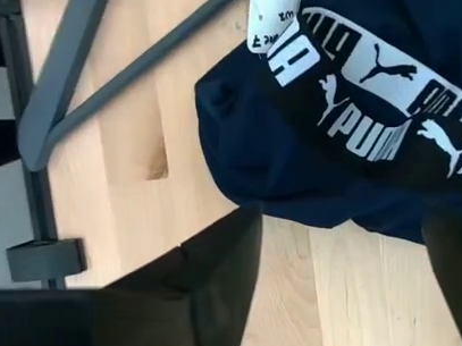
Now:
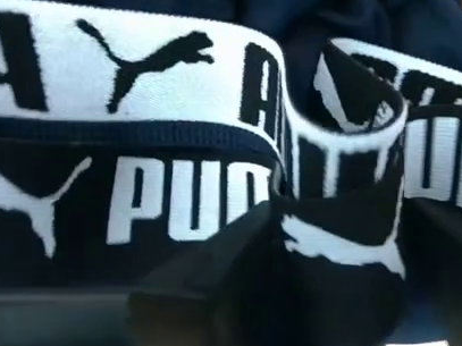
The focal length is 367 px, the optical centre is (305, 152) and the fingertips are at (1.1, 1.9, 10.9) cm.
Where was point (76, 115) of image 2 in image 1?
[349, 77]
